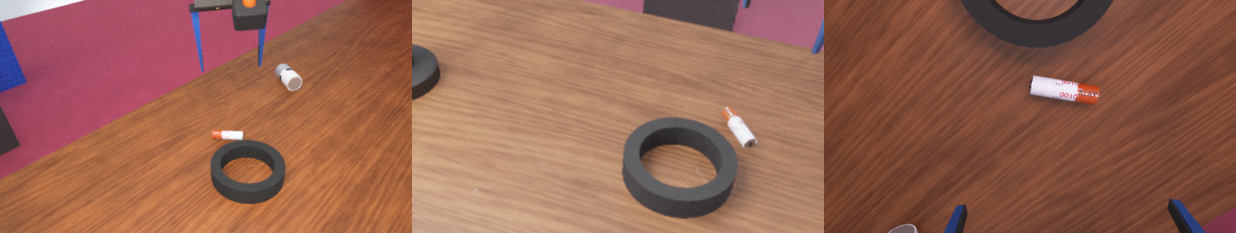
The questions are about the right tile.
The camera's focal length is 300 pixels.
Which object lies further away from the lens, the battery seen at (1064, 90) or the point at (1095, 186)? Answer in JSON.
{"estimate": "point at (1095, 186)"}

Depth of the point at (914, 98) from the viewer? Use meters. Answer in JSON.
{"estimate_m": 0.241}

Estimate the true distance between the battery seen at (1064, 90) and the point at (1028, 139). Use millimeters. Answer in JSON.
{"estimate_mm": 57}

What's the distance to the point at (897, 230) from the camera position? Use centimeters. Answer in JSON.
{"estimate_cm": 29.1}

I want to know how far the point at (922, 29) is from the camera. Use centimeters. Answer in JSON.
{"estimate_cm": 21.8}

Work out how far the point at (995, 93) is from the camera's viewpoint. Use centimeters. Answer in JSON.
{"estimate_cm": 23.8}

